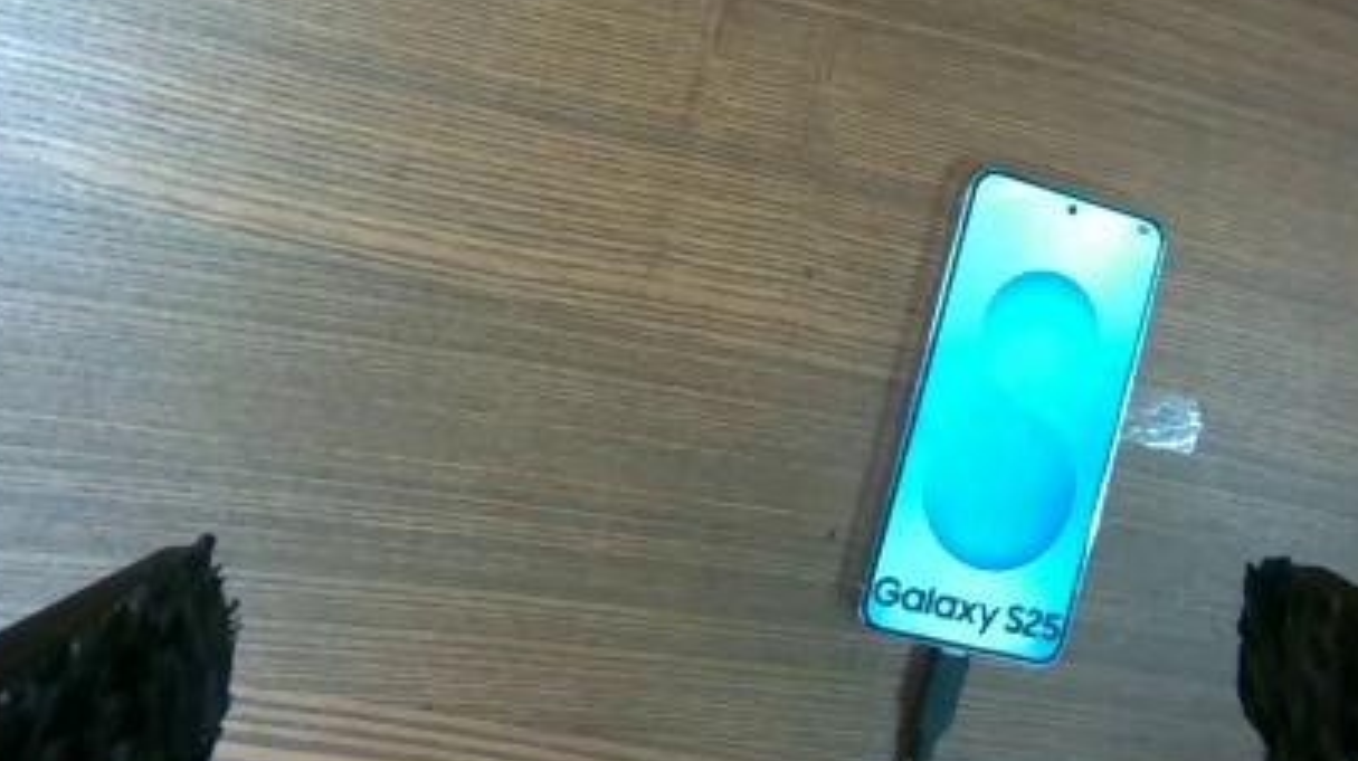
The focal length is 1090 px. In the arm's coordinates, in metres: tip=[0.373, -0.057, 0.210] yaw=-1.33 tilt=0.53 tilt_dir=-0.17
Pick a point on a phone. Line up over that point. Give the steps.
Phone: at (1014, 420)
Going straight down, the gripper lands at: (572, 369)
Offset right in the picture ≈ 0.136 m
Offset up in the picture ≈ -0.017 m
Picture right, in the arm's axes = (cos(yaw), sin(yaw)) = (cos(-1.33), sin(-1.33)) = (0.238, -0.971)
Picture up, in the arm's axes = (-sin(yaw), cos(yaw)) = (0.971, 0.238)
Move = offset right × picture right + offset up × picture up = 0.136 × (0.238, -0.971) + (-0.017) × (0.971, 0.238) = (0.016, -0.136) m
Goal = tip + move = (0.373, -0.057) + (0.016, -0.136) = (0.389, -0.193) m
Distance to move = √(0.016² + (-0.136)²) = 0.137 m
Already lined up (within 0.02 m)? 0.137 ≥ 0.02, so no
